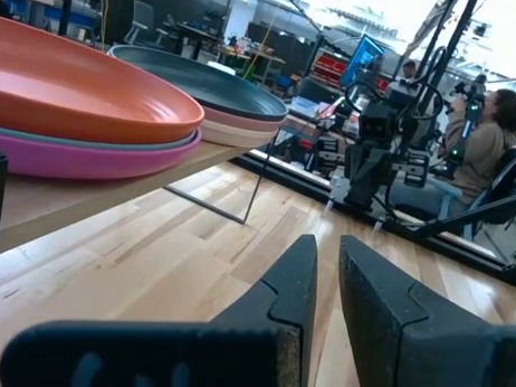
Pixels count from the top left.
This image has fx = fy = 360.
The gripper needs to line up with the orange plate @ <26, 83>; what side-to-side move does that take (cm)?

21.5 cm left

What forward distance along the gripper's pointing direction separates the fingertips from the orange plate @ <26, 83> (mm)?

around 182 mm

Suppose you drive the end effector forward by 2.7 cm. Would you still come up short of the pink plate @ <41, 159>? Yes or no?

yes

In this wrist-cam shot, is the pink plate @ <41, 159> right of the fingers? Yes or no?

no

